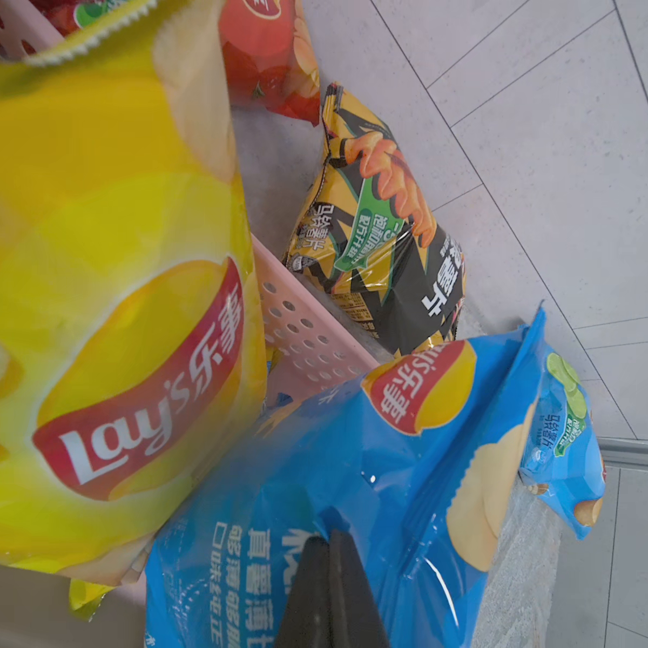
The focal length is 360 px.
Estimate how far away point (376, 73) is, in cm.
31.2
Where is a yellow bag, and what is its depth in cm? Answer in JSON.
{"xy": [45, 370], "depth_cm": 7.5}
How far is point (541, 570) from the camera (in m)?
0.46
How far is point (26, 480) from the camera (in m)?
0.08
